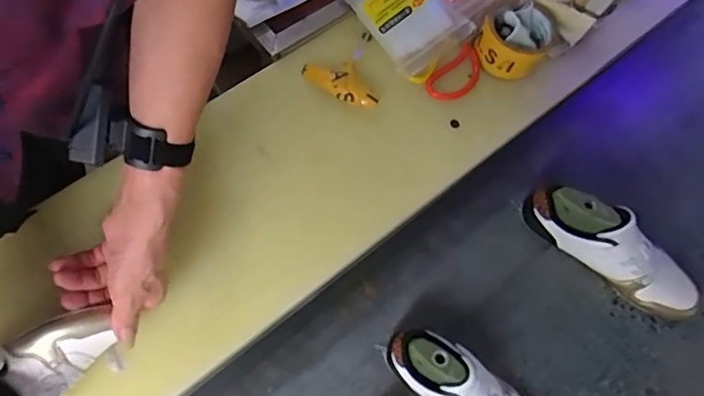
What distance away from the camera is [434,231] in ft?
2.305

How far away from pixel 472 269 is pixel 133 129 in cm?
45.5

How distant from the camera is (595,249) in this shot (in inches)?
26.14

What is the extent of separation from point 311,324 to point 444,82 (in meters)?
0.375

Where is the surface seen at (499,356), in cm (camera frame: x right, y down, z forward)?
(16.6, 18.0, 66.3)

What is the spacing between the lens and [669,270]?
680 mm

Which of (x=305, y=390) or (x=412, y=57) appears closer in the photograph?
(x=305, y=390)

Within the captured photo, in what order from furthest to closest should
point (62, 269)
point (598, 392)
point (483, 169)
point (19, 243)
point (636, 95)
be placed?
point (636, 95) → point (483, 169) → point (598, 392) → point (19, 243) → point (62, 269)

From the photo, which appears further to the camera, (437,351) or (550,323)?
(550,323)

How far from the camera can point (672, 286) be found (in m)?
0.676

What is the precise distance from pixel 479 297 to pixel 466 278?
2.6cm

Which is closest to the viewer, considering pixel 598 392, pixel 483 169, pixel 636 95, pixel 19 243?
pixel 19 243

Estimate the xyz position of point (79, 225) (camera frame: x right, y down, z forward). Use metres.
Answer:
(-0.302, 0.030, 0.569)

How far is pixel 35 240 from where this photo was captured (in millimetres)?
557

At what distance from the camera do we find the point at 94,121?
0.412 m

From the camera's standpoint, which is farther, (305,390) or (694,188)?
(694,188)

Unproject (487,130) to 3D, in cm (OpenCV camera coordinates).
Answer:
(16.9, -8.8, 69.7)

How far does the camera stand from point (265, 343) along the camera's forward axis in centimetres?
62.8

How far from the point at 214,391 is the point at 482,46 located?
536 millimetres

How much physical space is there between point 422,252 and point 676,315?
0.300 metres

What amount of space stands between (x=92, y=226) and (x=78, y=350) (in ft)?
0.455

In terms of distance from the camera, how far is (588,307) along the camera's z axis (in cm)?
70.0

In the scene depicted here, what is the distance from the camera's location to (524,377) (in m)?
0.659
